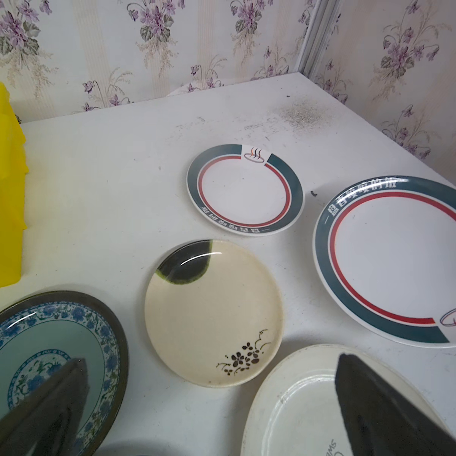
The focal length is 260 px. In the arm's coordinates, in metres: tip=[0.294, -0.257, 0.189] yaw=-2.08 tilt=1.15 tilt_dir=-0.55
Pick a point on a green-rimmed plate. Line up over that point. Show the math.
Green-rimmed plate: at (407, 269)
Where the gripper would land: (193, 418)
Error right in the picture: about 0.227 m
Error up in the picture: about 0.119 m
Picture right, in the arm's axes = (cos(yaw), sin(yaw)) = (cos(-2.08), sin(-2.08)) = (-0.487, -0.873)
Picture up, in the arm's axes = (-sin(yaw), cos(yaw)) = (0.873, -0.487)
Move = error right * picture right + error up * picture up = 0.227 * (-0.487, -0.873) + 0.119 * (0.873, -0.487) = (-0.007, -0.256) m
Goal = tip + move = (0.294, -0.257) + (-0.007, -0.256) = (0.287, -0.513) m
Length of the move = sqrt((-0.007)^2 + (-0.256)^2) = 0.256 m
Already lined up (within 0.02 m)? 0.256 >= 0.02, so no
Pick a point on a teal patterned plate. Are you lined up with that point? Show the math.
Teal patterned plate: at (57, 326)
Where the gripper would land: (193, 418)
Error right in the picture: about -0.139 m
Error up in the picture: about 0.071 m
Picture right, in the arm's axes = (cos(yaw), sin(yaw)) = (cos(-2.08), sin(-2.08)) = (-0.487, -0.873)
Picture up, in the arm's axes = (-sin(yaw), cos(yaw)) = (0.873, -0.487)
Move = error right * picture right + error up * picture up = -0.139 * (-0.487, -0.873) + 0.071 * (0.873, -0.487) = (0.130, 0.087) m
Goal = tip + move = (0.294, -0.257) + (0.130, 0.087) = (0.424, -0.170) m
Length of the move = sqrt(0.130^2 + 0.087^2) = 0.156 m
Lined up (within 0.02 m)? 0.156 >= 0.02, so no
